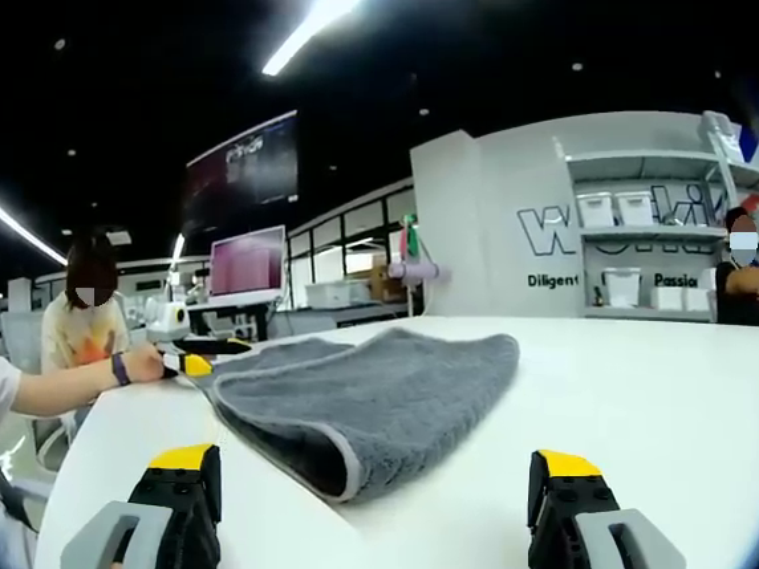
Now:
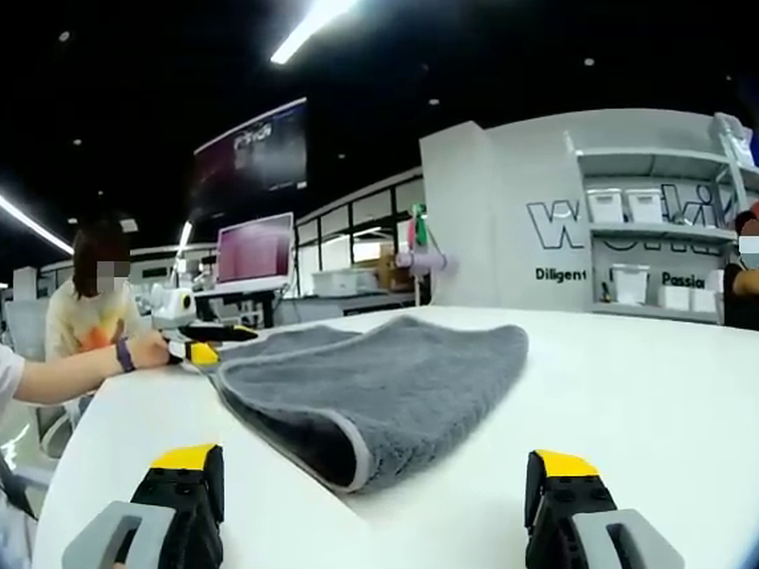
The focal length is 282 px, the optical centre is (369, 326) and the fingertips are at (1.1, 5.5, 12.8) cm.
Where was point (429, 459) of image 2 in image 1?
[419, 469]
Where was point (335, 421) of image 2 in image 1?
[326, 433]
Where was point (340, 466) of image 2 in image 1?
[332, 477]
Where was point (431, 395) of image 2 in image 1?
[422, 407]
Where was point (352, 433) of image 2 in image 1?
[342, 445]
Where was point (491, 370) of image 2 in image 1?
[481, 379]
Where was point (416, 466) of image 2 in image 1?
[406, 475]
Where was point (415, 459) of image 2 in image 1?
[405, 469]
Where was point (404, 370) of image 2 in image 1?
[395, 382]
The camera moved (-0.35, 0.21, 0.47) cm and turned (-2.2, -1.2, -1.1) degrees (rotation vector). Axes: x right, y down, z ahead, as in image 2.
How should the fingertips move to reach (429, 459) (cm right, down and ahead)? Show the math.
In image 1: (419, 469)
Lens distortion: too large to triangulate
Depth ≈ 14.8 cm
Right of the camera ≈ 3.5 cm
Down from the camera ≈ 7.7 cm
From the fingertips = (right, down, depth) - fingertips = (3.5, 7.7, 14.8) - (1.1, 5.5, 12.8) = (2.4, 2.2, 2.0) cm
Between the fingers? no
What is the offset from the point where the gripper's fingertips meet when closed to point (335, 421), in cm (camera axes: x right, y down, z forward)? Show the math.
In image 1: (326, 433)
Lens distortion: small
Corrected for the turn = (326, 433) rotated by (2.2, 1.2, 1.1) degrees = (331, 420)
Shift in x = 331 - 335 = -4 px, too small to triangulate
Depth ≈ 14.3 cm
Right of the camera ≈ -1.8 cm
Down from the camera ≈ 5.0 cm
From the fingertips = (right, down, depth) - fingertips = (-1.8, 5.0, 14.3) - (1.1, 5.5, 12.8) = (-2.9, -0.5, 1.5) cm
Between the fingers? no
